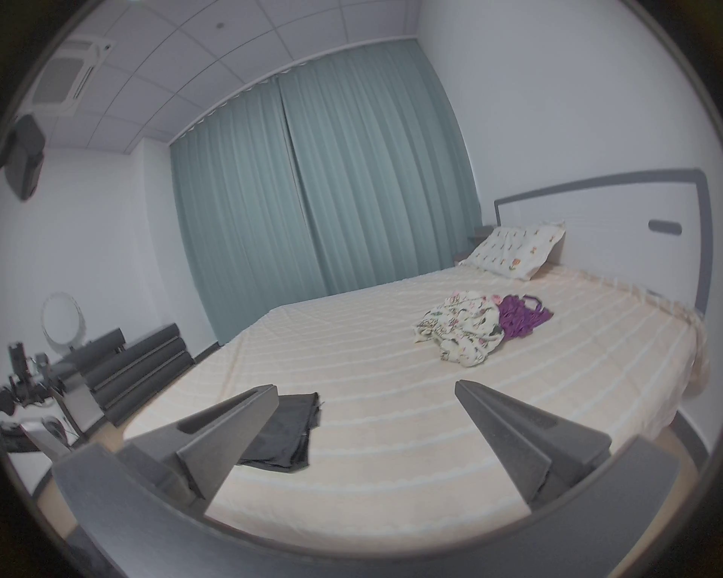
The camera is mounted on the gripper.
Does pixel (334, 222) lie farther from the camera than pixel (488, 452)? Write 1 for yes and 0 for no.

1

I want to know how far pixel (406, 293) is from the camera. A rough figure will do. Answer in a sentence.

Pixel (406, 293) has a depth from the camera of 116 centimetres.

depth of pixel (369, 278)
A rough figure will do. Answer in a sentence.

The camera is separated from pixel (369, 278) by 185 centimetres.

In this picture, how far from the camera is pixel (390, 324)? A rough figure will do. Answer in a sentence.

The depth of pixel (390, 324) is 82 centimetres.

